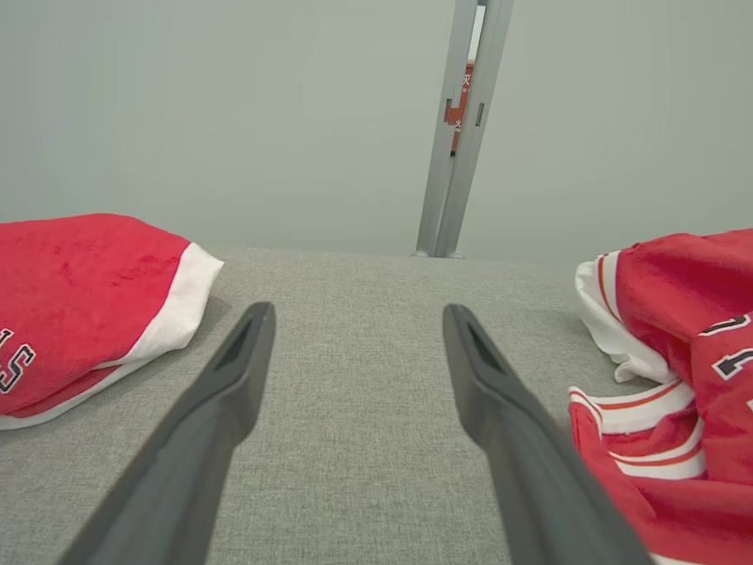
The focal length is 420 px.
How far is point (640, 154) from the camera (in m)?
0.686
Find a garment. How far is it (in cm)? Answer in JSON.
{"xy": [13, 313], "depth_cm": 21.5}
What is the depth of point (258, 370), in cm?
8.9
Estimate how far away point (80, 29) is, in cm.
57.6
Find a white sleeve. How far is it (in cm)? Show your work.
Pixel: (640, 360)
Edges: (589, 262), (642, 376)
Size in pixels = √((642 − 589)² + (376 − 262)²) = 126 px
Real size ≈ 8.8 cm
Depth = focal length × real size / size in pixels = 420 × 8.8 / 126 = 29.3 cm
